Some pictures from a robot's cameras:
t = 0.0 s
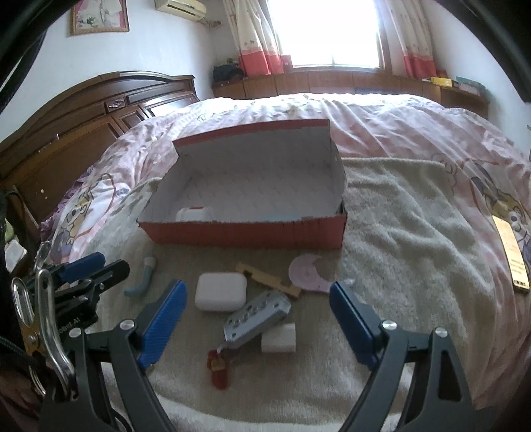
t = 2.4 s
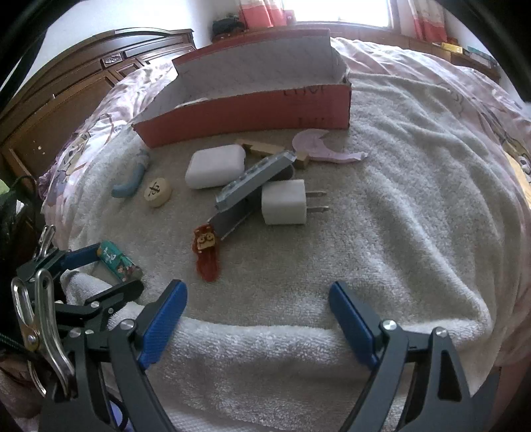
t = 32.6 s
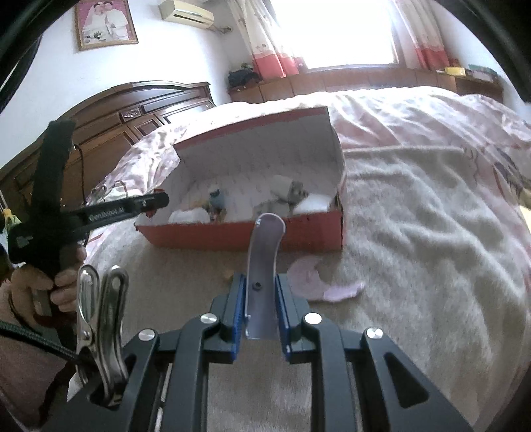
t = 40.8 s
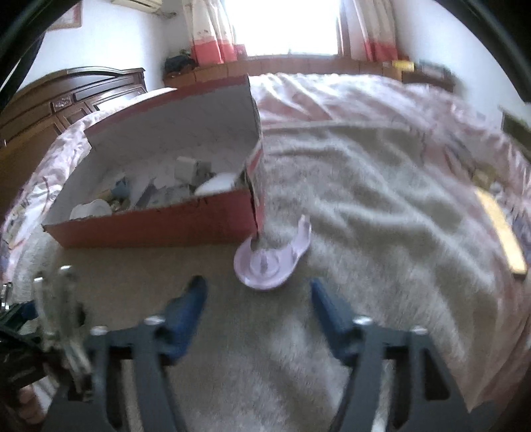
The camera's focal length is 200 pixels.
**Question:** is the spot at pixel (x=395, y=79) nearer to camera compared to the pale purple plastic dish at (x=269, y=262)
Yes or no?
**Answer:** no

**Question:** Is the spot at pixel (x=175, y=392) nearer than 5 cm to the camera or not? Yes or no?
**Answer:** no

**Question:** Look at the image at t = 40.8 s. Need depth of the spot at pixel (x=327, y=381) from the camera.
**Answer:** 8.6 cm

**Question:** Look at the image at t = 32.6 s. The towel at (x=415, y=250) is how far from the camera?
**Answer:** 14.7 cm

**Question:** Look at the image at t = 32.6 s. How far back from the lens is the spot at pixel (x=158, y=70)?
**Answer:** 116.7 cm

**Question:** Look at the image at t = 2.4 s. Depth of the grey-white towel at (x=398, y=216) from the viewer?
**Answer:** 12.1 cm

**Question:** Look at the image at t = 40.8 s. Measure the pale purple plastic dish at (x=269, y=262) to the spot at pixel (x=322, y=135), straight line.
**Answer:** 19.3 cm

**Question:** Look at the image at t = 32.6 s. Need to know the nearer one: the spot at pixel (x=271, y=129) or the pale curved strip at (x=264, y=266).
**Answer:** the pale curved strip at (x=264, y=266)

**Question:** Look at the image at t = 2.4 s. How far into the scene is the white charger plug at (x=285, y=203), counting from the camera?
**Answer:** 12.6 cm

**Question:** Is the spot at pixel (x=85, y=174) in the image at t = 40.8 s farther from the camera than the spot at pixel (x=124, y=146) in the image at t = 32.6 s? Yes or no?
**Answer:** no

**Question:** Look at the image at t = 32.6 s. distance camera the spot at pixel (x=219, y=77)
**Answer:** 192.9 cm

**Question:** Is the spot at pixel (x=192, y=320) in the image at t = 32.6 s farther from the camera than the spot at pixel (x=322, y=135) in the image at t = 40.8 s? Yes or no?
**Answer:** no

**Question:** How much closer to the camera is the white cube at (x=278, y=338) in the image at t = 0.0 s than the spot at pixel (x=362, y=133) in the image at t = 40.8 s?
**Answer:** 8.3 cm

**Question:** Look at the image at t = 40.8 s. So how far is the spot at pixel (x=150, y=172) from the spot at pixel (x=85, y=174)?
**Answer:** 13.0 cm

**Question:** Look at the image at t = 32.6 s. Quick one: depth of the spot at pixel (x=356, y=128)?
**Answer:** 33.2 cm

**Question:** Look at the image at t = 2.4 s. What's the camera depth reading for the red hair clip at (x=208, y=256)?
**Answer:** 13.8 cm

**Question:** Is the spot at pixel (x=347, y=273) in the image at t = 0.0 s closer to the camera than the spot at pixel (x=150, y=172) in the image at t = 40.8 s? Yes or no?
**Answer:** yes

